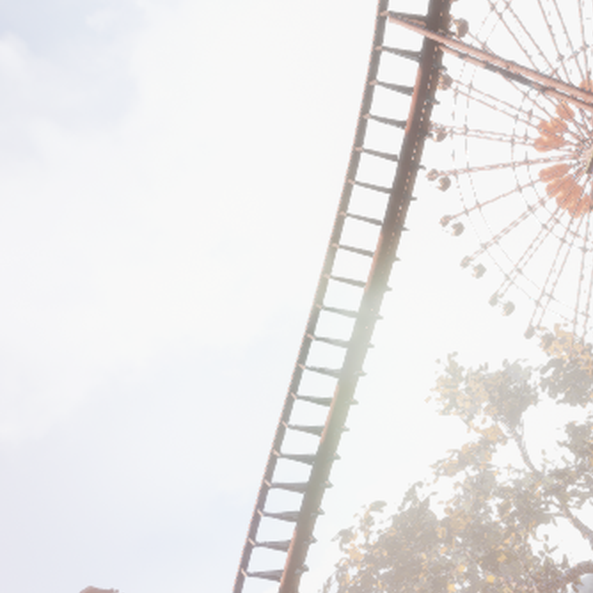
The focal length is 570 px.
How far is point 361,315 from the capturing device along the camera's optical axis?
15872 millimetres

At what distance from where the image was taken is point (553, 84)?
11.3 metres

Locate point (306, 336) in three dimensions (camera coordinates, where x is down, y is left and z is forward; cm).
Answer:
(115, -35, 1626)

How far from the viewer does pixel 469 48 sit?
1277cm

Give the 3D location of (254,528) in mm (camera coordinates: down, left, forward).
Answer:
(6865, 1157, 16840)

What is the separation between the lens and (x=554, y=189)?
169 ft

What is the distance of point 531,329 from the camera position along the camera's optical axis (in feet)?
200

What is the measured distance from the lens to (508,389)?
67265 mm

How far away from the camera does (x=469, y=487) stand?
213 feet

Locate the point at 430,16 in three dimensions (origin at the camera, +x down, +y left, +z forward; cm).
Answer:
(-720, -352, 1454)

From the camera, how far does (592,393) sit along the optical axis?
76773mm

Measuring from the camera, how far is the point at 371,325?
681 inches
